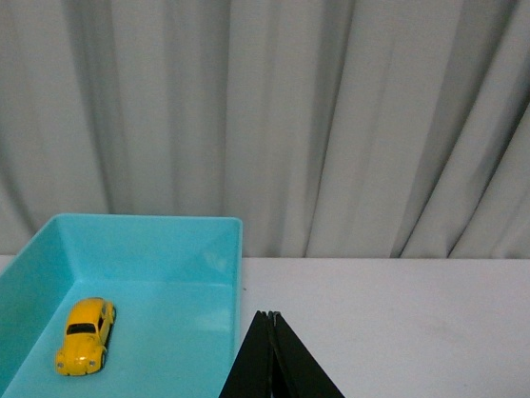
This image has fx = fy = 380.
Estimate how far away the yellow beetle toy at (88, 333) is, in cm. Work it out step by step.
Physical size: about 9.0 cm
Endpoints: (74, 376), (100, 298)
Size in pixels = sqrt((100 - 74)^2 + (376 - 298)^2) = 82 px
Depth = focal length * physical size / size in pixels = 380 * 9.0 / 82 = 41.7 cm
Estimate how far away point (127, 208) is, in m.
0.53
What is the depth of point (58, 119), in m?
0.45
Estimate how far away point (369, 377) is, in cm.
40.5
